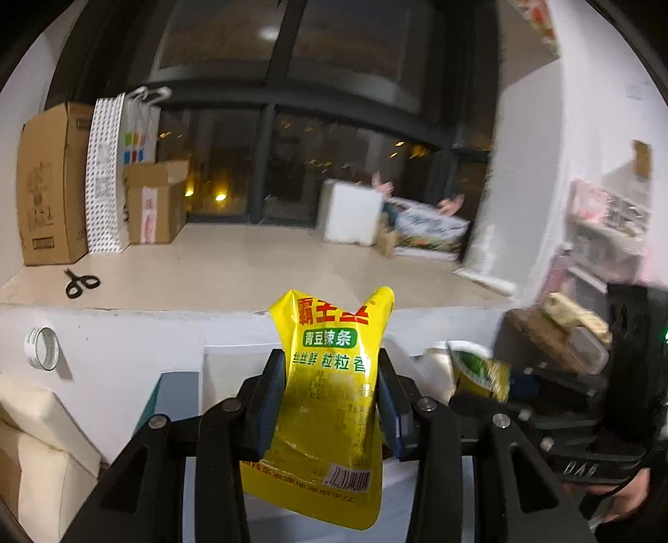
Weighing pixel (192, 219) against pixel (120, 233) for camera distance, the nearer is pixel (120, 233).
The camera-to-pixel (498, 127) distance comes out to 0.616 m.
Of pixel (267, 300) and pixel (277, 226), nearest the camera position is pixel (267, 300).
